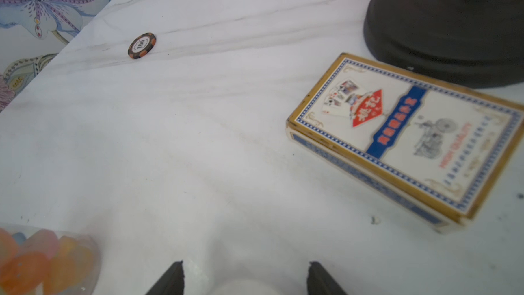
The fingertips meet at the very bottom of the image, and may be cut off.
Query: In the wrist camera, up or down from the end effector centerline, how far is the card box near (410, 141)? Answer in centimeters. No need to be exact. Number only. Positive means up.
Result: 6
Query: What is the lateral distance, with direction, from the gripper tips to the card box? Answer in centimeters. No need to be exact. Number only. Use signs: + is right.
Result: 8
Query: Homework: given the wrist camera view, must the robot's hand move up or down to point directly at the poker chip?
Result: up
Query: I need to center on the jar. Shift left or right?
Result: left
Query: Operator check: the poker chip left or right of TCP?
Result: left
Query: Tell me the along-axis distance from the gripper's tips to the card box. Answer in centimeters. No need to be exact. Number only.
Result: 3
Query: Need depth of the poker chip from the camera. Answer in centimeters. No need to be exact. Number only.
Result: 25
